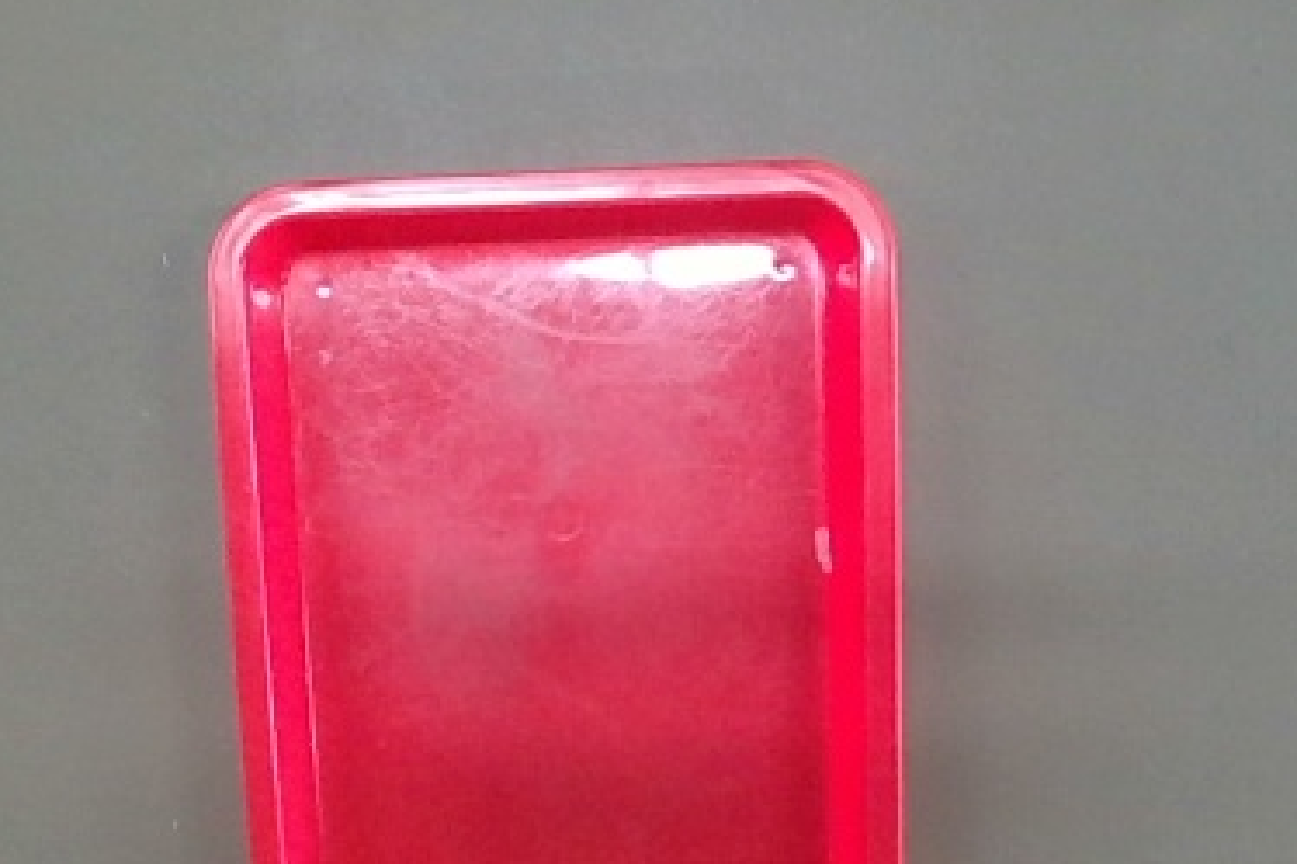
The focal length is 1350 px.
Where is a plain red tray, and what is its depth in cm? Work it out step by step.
Position in the image: (247, 602)
Edges: (234, 599), (899, 573)
Apparent span = sqrt((899 - 234)**2 + (599 - 573)**2) = 666 px
Physical span ~ 26.5 cm
Depth = focal length * physical span / apparent span = 1350 * 26.5 / 666 = 53.7 cm
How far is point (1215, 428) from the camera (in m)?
0.55
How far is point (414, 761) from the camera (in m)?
0.57
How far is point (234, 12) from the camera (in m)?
0.53
